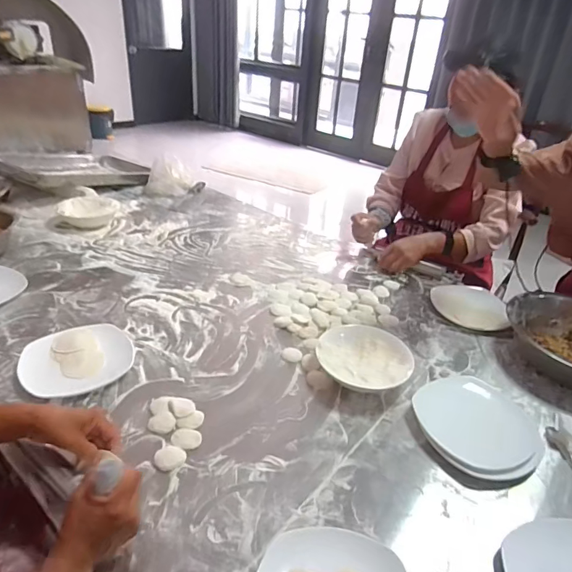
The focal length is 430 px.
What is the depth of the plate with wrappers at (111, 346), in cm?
77.8
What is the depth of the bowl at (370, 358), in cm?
80.1
